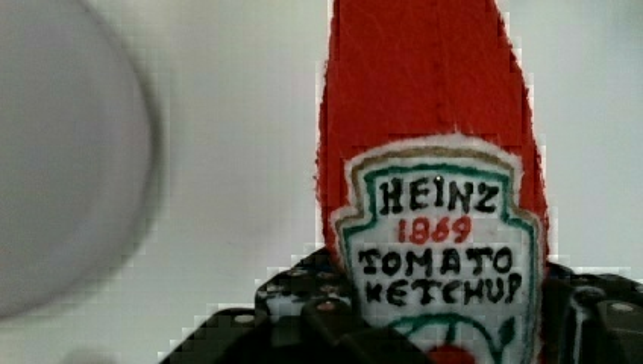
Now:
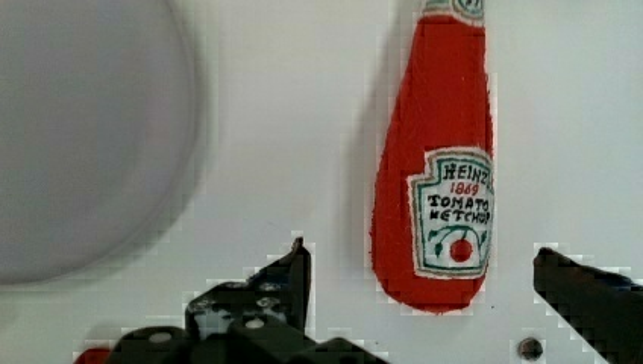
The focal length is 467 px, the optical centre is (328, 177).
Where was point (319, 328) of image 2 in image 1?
hidden
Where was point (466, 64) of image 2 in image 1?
moved
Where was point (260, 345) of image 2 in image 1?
on the gripper
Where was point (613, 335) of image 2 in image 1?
on the gripper
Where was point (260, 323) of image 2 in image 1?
on the gripper
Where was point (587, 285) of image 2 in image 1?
on the gripper
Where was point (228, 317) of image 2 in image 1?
on the gripper
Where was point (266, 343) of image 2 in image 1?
on the gripper
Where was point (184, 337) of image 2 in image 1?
on the gripper
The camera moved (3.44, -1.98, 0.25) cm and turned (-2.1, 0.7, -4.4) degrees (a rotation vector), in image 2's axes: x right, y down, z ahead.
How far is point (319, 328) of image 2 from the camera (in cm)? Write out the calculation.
Same point in image 1: hidden, so can't triangulate
Depth by eye ≈ 25.0 cm
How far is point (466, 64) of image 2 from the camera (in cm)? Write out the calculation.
Same point in image 1: it moved, so can't triangulate
Depth by eye ≈ 22.6 cm
